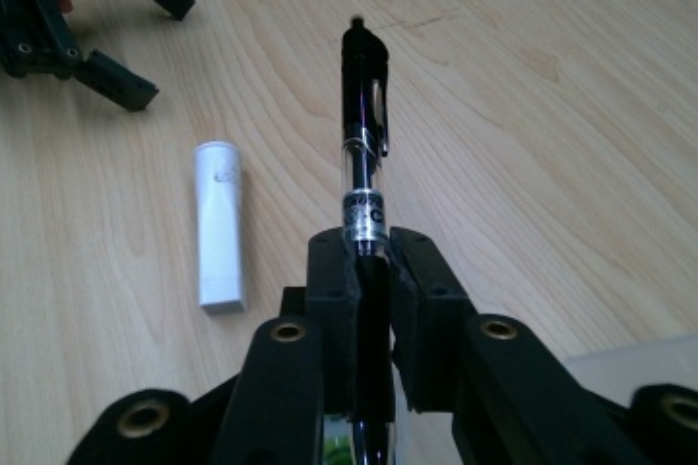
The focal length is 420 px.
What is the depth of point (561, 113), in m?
0.276
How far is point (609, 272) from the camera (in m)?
0.219
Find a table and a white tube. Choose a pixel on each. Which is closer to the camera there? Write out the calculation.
Table: at (602, 146), depth ≈ 26.3 cm
White tube: at (222, 227), depth ≈ 20.3 cm
Comparison: 20.3 < 26.3
Answer: white tube
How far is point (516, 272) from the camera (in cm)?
21.8
